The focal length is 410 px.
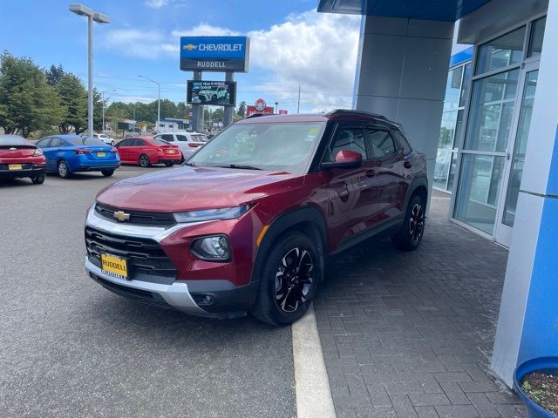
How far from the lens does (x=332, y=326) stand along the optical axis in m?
3.64

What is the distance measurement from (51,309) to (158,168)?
16844 mm

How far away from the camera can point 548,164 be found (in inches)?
97.3

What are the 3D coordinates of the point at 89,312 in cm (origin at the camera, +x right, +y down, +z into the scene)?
(-175, 95, 381)

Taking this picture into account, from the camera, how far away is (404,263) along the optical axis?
554 cm

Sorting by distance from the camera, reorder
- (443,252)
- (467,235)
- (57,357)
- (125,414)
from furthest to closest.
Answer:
(467,235) > (443,252) > (57,357) > (125,414)

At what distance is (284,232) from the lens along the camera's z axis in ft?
11.2

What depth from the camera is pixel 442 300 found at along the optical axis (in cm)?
428

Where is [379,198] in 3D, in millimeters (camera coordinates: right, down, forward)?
(1182, -118, 4848)

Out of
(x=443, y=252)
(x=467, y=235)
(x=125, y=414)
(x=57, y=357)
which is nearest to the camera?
(x=125, y=414)

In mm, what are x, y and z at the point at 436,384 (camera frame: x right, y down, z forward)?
(1068, 1192, 2803)

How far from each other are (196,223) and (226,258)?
1.08 feet

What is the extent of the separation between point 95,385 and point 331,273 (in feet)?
9.84

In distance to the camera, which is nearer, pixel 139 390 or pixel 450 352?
pixel 139 390

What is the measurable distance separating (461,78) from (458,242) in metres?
8.64

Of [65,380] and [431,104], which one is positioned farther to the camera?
[431,104]

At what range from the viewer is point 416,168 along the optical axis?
5.93 metres

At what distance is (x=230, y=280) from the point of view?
2.98 metres

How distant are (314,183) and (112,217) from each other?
5.67 feet

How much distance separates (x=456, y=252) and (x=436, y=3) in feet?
14.1

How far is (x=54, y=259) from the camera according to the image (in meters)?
5.33

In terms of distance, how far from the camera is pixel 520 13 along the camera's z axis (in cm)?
620

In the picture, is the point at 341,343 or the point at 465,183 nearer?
the point at 341,343
